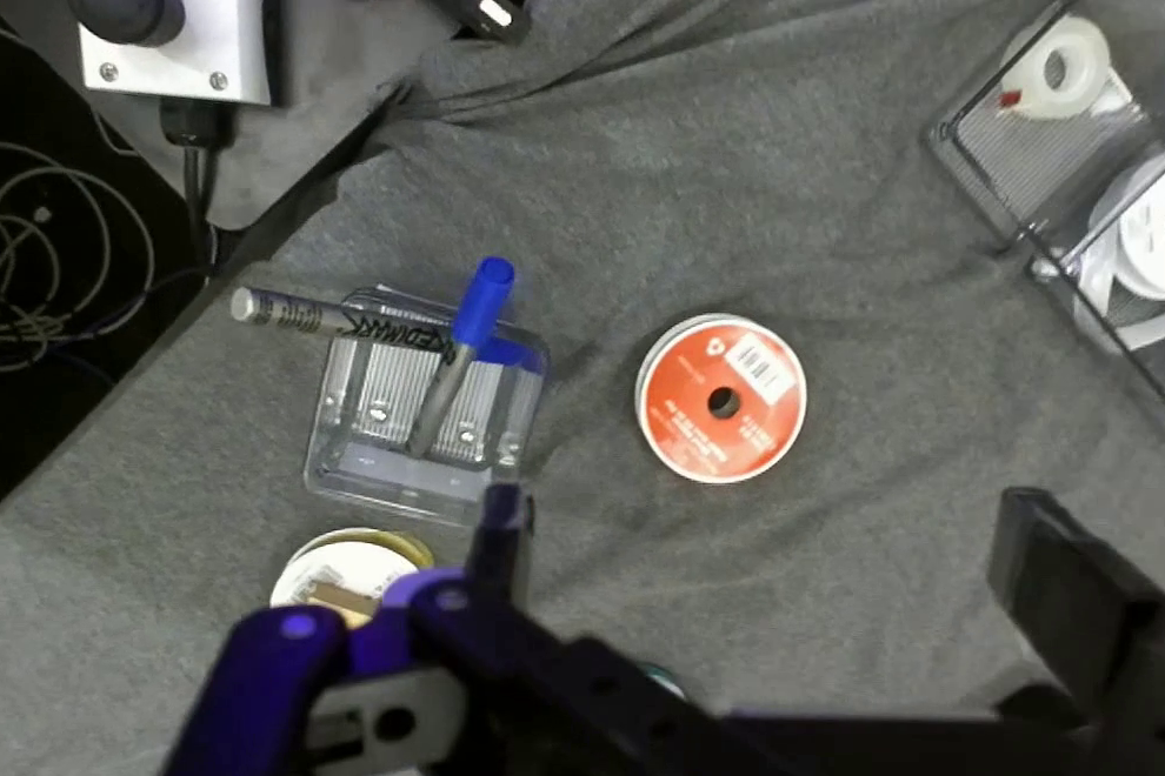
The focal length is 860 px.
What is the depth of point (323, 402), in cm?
48.0
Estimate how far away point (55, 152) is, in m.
1.066
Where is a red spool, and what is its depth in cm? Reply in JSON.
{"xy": [720, 439], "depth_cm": 52.6}
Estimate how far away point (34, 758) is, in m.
0.542
